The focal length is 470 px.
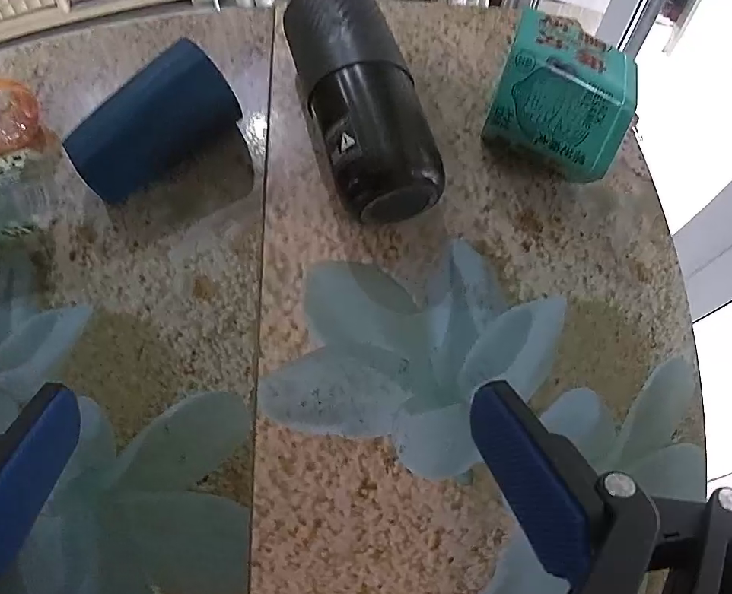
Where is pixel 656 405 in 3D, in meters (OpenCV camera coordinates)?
(0.211, 0.080, 0.282)

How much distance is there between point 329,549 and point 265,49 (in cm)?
38.5

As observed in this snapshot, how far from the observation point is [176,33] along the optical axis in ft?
1.192

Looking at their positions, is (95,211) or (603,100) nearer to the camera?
(603,100)

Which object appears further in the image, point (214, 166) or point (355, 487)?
point (214, 166)

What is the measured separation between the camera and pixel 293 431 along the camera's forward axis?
261mm

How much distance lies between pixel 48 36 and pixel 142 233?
1.830 metres

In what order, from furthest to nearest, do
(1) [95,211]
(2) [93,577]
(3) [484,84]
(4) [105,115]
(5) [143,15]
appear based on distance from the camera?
(5) [143,15] > (3) [484,84] > (1) [95,211] > (4) [105,115] > (2) [93,577]

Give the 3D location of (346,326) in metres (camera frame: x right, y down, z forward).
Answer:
(-0.012, 0.018, 0.285)

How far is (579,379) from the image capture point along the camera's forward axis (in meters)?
0.284

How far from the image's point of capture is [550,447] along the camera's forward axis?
3.59 inches

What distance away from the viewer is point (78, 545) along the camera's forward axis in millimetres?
222

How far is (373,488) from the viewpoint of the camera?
25.4 centimetres

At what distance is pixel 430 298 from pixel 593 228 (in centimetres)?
14.5

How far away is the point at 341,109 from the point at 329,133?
1.6 centimetres

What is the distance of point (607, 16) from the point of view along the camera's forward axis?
0.848 metres

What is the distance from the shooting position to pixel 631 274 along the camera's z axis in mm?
312
